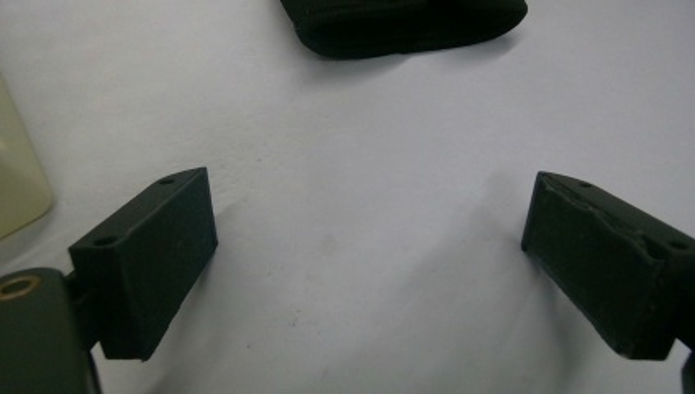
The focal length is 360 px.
i need the depth for the black glove seen at column 402, row 23
[mm] No need to be exact. Don't use digits. -> one hundred thirty-four millimetres
Does the gap between the lens and pixel column 425, row 117 exceed 60 millimetres? -> yes
Give the depth of pixel column 246, row 51 relative to the camera. [mm] No need to be exact. Don't use digits. -> one hundred thirty-three millimetres
I want to know how far pixel column 492, row 91 is from the camera. [mm] No need to be exact. Don't use digits. -> one hundred twenty-eight millimetres
